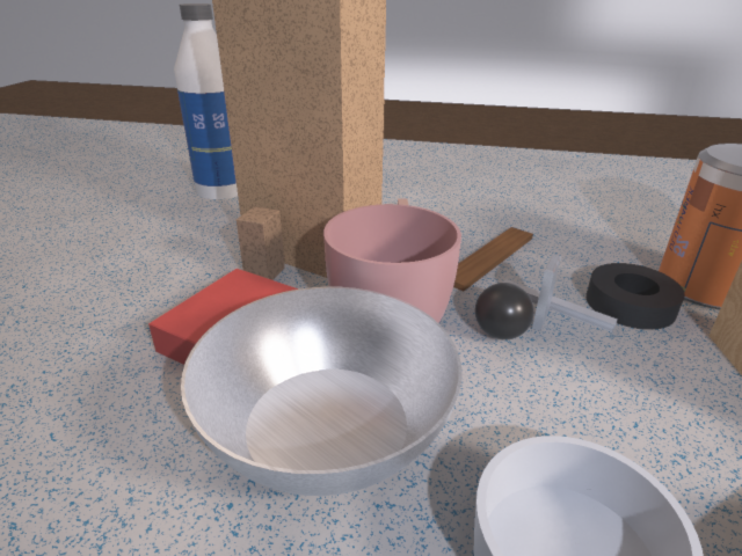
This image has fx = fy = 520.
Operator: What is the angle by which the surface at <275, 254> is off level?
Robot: 90 degrees
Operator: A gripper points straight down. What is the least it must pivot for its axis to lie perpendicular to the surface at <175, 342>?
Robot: 89 degrees
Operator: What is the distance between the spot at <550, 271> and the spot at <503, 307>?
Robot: 41 mm
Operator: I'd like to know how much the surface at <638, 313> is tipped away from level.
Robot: 89 degrees
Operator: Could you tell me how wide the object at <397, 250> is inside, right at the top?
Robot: 88 mm
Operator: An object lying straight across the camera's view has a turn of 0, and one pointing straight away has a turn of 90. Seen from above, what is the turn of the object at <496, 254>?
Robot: 50 degrees
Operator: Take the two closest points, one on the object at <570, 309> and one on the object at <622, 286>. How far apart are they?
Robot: 5 mm
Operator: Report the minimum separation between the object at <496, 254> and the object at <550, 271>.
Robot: 59 mm
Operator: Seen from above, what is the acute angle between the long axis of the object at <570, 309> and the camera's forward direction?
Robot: 52 degrees
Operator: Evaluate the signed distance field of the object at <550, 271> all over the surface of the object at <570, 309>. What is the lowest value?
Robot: 8 mm
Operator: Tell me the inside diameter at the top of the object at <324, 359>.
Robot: 135 mm
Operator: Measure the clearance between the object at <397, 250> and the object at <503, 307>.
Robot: 18 mm
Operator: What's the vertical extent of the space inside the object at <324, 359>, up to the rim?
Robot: 45 mm
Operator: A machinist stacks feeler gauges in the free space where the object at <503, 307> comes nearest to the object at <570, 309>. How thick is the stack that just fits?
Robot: 35 mm
